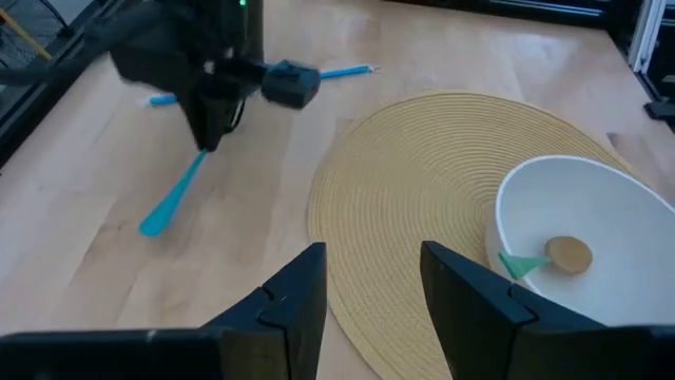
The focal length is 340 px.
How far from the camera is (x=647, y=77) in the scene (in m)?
0.489

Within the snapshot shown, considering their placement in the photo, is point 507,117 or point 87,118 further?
point 507,117

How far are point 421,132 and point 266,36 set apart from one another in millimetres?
254

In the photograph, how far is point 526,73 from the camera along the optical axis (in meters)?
0.467

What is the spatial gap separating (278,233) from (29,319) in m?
0.191

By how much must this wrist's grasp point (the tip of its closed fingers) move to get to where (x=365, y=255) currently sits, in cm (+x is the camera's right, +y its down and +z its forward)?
(1.2, 3.5, 18.7)

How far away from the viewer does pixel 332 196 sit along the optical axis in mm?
328

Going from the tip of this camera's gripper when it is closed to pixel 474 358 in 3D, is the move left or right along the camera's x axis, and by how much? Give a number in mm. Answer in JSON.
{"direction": "right", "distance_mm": 19}

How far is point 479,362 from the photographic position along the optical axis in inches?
2.76

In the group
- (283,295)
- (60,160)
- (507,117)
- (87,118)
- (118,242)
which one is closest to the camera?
(283,295)

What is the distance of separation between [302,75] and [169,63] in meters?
0.095

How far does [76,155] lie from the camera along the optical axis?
1.082 feet

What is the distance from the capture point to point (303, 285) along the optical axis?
0.075 metres

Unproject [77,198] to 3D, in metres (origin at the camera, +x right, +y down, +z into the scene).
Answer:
(-0.237, 0.005, 0.304)

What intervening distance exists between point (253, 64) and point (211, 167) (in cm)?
11.7

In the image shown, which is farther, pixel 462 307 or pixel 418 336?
pixel 418 336

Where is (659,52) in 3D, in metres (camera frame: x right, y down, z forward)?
(0.536, -0.237, 0.568)

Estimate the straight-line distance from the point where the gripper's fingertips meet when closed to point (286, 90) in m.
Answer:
0.180

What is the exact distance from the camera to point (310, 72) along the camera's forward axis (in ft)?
0.899

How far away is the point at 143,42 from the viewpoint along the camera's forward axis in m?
0.207

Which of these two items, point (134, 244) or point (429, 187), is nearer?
point (134, 244)

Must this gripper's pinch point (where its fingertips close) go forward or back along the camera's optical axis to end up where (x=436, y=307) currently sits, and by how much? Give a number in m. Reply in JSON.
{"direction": "back", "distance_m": 0.018}

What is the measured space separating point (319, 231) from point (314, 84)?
0.412 feet

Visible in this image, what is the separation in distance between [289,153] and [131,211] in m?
0.155

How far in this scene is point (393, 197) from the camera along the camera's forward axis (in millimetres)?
333

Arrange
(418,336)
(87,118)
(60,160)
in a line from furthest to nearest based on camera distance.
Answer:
(87,118), (60,160), (418,336)

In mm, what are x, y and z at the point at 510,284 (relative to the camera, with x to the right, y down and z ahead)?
(37, 20, 73)
